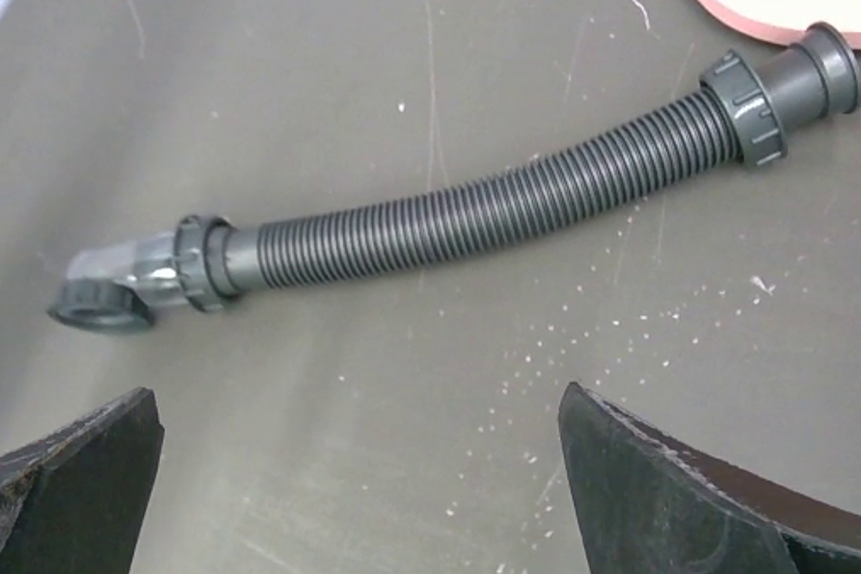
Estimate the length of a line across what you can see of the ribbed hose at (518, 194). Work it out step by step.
Actual size ≈ 29.9 cm
Opposite edges: (262, 274), (732, 128)
Apparent size = sqrt((732 - 262)^2 + (274 - 128)^2) = 492 px
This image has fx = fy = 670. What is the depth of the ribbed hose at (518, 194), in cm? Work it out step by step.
Depth = focal length * actual size / apparent size = 670 * 29.9 / 492 = 40.7 cm
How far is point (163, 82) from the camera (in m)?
0.602
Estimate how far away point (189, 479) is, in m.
0.454
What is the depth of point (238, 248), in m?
0.448
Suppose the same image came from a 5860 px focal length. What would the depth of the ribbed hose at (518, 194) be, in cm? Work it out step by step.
Depth = focal length * actual size / apparent size = 5860 * 29.9 / 492 = 356.1 cm
